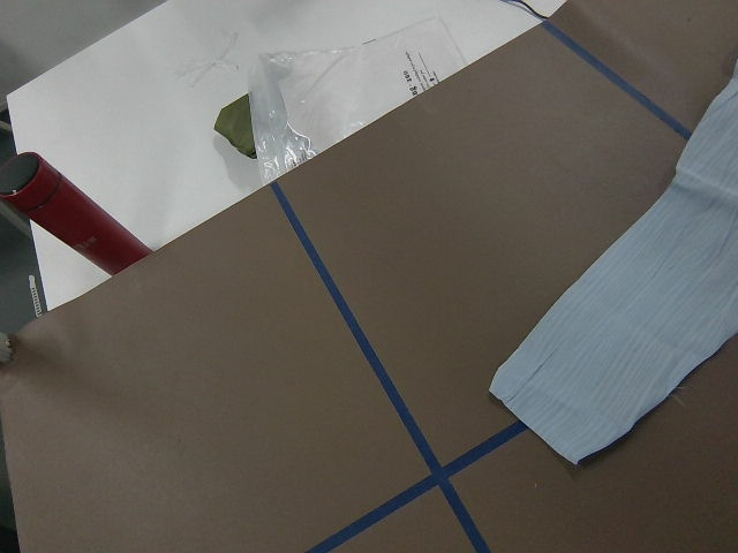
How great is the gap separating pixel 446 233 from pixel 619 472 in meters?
0.279

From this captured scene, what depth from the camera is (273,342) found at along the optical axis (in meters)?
0.567

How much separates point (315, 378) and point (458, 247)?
201mm

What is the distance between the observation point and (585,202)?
21.82 inches

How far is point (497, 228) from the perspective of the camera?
0.565 metres

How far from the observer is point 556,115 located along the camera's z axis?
0.612 m

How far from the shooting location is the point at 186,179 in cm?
87.6

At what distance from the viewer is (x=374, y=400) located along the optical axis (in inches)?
20.19

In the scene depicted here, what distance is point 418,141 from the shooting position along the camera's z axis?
2.112ft

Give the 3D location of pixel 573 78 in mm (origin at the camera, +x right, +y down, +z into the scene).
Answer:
(240, -236, 630)

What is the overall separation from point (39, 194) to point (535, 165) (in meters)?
0.558

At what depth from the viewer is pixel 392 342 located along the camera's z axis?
1.756 ft

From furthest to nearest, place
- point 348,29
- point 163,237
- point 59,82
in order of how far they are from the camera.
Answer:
1. point 59,82
2. point 348,29
3. point 163,237

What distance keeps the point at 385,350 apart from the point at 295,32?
2.245ft

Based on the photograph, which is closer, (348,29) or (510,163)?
(510,163)

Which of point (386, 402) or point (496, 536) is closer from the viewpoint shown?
point (496, 536)

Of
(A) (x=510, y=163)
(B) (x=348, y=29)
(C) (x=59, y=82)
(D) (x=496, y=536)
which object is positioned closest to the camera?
(D) (x=496, y=536)

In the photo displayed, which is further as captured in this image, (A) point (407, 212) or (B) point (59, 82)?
(B) point (59, 82)

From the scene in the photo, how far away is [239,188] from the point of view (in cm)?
83.8

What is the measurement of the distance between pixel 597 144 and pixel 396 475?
1.330 feet

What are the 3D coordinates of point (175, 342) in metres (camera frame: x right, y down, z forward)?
(-0.215, 0.070, 0.597)

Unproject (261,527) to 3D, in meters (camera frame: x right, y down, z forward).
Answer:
(-0.098, 0.224, 0.485)

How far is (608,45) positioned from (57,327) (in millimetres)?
744
